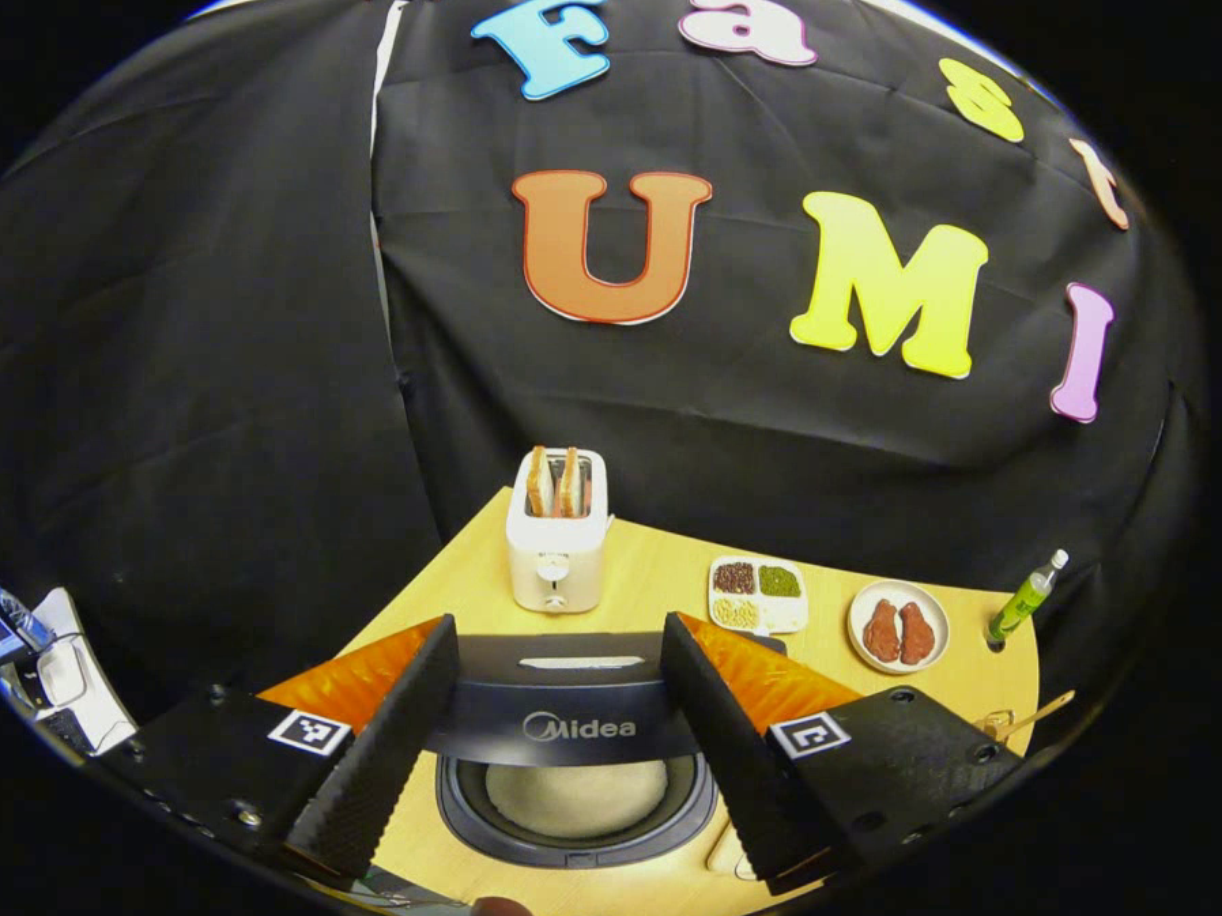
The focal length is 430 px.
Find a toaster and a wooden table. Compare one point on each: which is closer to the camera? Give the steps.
Toaster: at (558, 528), depth ≈ 48.5 cm
Wooden table: at (663, 570), depth ≈ 61.8 cm
Compare the depths: 48.5 < 61.8
Answer: toaster
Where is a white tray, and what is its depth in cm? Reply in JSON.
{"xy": [757, 594], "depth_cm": 56.0}
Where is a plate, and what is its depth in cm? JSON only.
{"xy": [898, 626], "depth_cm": 46.6}
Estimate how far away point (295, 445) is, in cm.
69.0
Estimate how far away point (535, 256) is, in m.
0.642
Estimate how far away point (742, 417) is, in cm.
68.4
